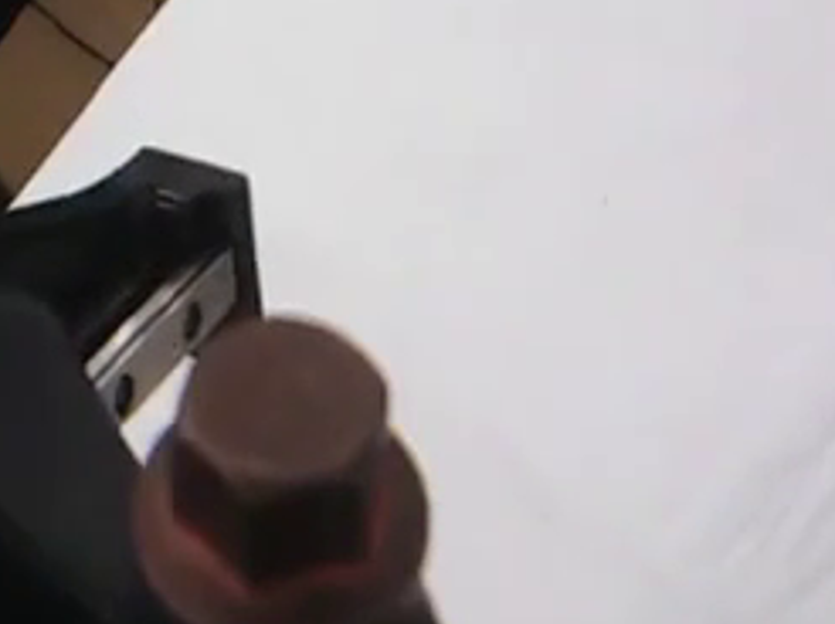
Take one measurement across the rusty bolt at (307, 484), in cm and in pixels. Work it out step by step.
Real size ≈ 1.6 cm
Edges: (140, 484), (422, 484)
Size in the image = 422 − 140 = 282 px
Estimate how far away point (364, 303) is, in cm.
51.5
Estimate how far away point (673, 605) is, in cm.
40.6
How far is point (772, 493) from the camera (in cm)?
40.8
